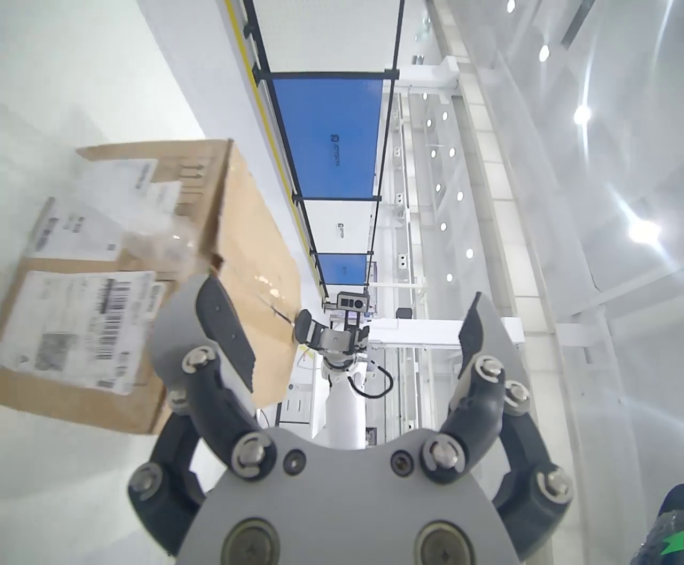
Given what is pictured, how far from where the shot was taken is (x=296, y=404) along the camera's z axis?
2.76 metres

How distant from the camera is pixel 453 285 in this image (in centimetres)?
666.9

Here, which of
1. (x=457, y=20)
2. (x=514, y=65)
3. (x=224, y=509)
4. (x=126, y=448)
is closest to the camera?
(x=224, y=509)

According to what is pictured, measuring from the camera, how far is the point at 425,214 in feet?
23.61

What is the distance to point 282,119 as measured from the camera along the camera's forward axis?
2.44 meters

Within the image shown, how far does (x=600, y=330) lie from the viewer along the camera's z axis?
3.95 m

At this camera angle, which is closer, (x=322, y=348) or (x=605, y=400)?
(x=322, y=348)

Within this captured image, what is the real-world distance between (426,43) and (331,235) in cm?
615.2

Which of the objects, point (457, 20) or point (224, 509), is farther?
point (457, 20)

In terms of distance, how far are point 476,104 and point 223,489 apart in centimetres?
768.6

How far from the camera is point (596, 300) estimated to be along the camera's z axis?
3.93 meters

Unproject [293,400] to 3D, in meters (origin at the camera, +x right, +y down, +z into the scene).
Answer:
(-0.594, 1.289, 2.770)

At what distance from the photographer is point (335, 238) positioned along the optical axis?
166.76 inches

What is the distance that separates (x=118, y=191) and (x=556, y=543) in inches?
279.12

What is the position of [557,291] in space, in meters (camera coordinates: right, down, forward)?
(3.909, 0.160, 4.628)

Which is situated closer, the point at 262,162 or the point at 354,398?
the point at 354,398

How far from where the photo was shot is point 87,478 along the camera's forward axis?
246 millimetres

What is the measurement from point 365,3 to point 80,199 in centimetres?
236.4

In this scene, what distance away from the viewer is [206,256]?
7.79 inches

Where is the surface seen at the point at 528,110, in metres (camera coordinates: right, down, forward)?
(3.604, -3.458, 4.845)

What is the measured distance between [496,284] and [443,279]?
1.48 m

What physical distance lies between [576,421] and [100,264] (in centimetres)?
639.3

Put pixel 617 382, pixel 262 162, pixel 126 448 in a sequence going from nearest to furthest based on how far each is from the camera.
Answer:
pixel 126 448, pixel 262 162, pixel 617 382
